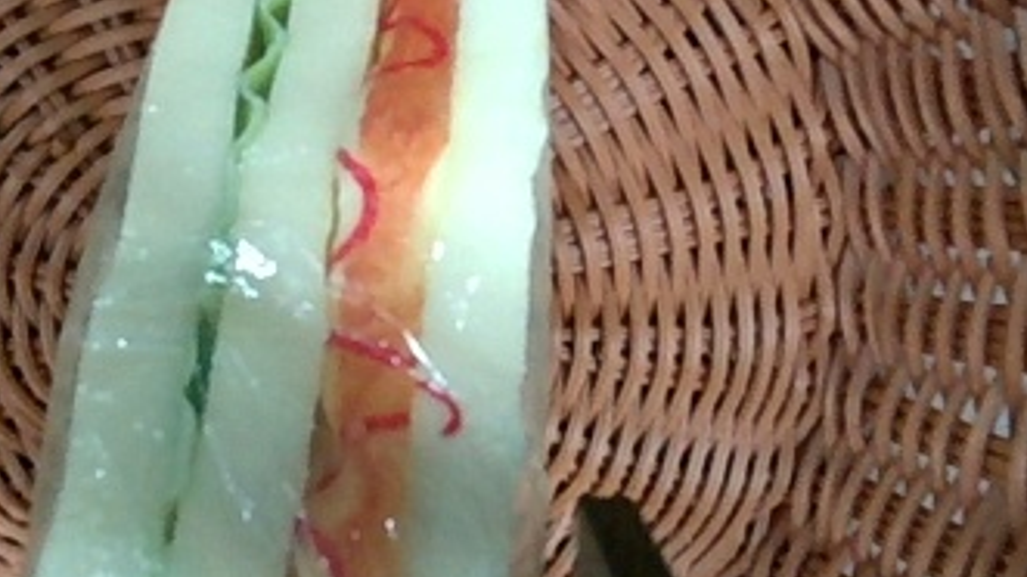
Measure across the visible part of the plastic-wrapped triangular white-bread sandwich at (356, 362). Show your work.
Actual size ≈ 5.6 cm
Edges: (65, 323), (542, 388)
Apparent size = √((542 - 65)² + (388 - 323)²) = 481 px
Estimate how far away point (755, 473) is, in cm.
21.8
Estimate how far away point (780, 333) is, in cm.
21.2
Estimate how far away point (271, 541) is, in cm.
12.4
